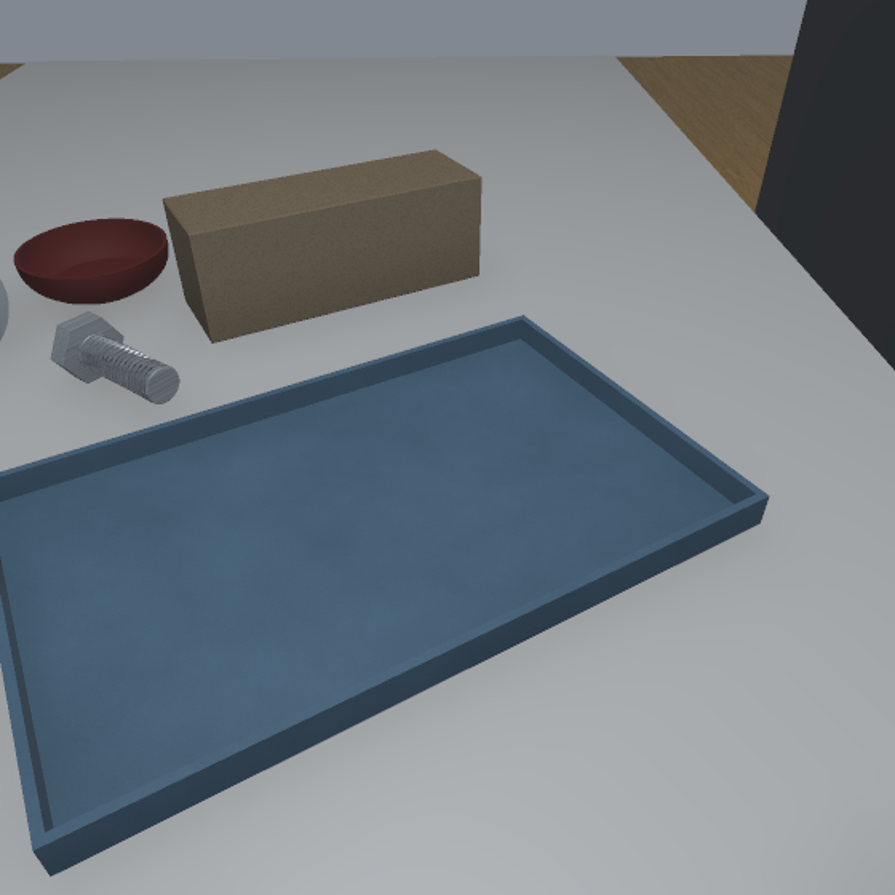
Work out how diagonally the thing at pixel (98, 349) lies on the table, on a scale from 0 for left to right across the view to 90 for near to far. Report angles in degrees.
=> roughly 36 deg
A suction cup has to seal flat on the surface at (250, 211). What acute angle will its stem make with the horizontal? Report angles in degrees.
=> roughly 90 deg
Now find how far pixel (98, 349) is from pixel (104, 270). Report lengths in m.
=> roughly 0.136 metres
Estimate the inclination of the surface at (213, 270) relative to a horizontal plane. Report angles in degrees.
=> roughly 90 deg
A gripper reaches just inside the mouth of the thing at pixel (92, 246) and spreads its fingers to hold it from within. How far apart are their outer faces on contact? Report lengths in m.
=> roughly 0.084 metres
